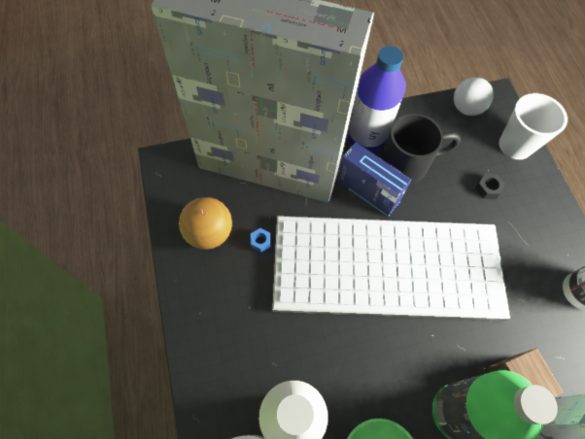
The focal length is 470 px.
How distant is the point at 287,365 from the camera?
0.57m

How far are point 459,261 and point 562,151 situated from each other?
113.7 cm

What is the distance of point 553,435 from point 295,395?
0.953 feet

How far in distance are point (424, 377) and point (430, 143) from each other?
31.8cm

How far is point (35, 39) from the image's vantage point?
5.381 feet

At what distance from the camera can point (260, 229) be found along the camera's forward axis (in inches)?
24.96

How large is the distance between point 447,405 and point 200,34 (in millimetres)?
458

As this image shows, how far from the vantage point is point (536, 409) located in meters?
0.39

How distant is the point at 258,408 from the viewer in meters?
0.56

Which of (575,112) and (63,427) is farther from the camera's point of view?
(575,112)

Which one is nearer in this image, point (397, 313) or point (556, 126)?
point (397, 313)

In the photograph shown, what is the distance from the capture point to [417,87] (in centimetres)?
160.0

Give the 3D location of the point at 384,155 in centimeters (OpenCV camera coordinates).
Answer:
(13.1, -9.1, 66.9)

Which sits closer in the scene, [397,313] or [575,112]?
[397,313]

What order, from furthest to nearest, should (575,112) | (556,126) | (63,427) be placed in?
(575,112) > (63,427) > (556,126)

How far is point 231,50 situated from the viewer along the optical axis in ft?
1.46

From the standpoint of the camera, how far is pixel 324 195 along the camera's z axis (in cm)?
65.2

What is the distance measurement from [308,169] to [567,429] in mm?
390

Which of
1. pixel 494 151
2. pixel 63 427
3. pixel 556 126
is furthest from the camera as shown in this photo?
pixel 63 427

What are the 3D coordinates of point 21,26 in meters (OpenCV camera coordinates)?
(-0.958, -0.683, 1.662)

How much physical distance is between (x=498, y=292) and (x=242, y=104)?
1.310 ft

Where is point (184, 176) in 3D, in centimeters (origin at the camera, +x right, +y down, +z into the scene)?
(-15.7, -6.3, 68.0)

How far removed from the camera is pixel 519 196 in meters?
0.68
